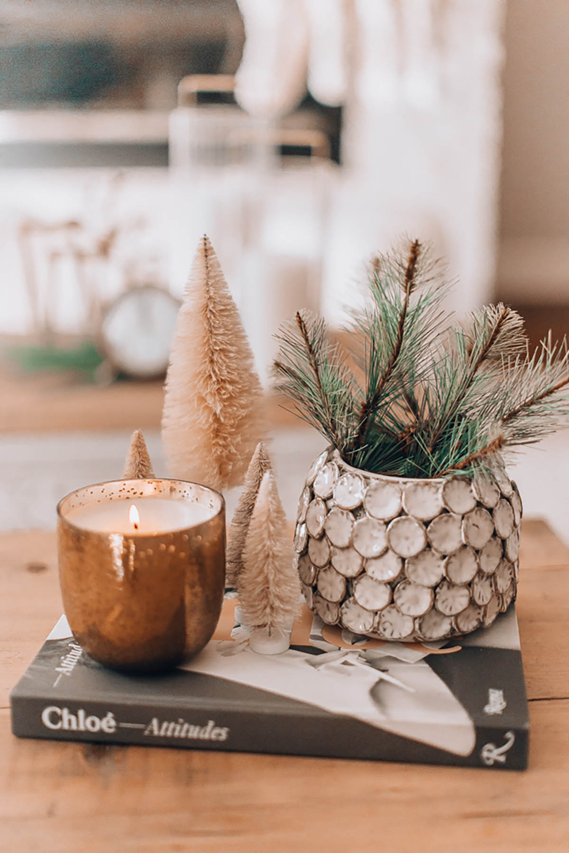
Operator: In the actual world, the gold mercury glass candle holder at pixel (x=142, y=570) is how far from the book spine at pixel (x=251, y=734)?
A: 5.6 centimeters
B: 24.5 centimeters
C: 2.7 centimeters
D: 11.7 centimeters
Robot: D
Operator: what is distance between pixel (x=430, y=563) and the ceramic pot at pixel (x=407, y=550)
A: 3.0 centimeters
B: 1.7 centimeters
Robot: B
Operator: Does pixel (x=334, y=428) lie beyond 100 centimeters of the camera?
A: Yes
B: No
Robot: B
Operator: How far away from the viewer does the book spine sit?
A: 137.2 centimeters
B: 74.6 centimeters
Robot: B
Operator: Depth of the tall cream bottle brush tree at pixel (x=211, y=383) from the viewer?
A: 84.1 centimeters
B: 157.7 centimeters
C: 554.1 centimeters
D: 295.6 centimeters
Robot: A
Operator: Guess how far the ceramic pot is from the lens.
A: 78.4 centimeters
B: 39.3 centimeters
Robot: A
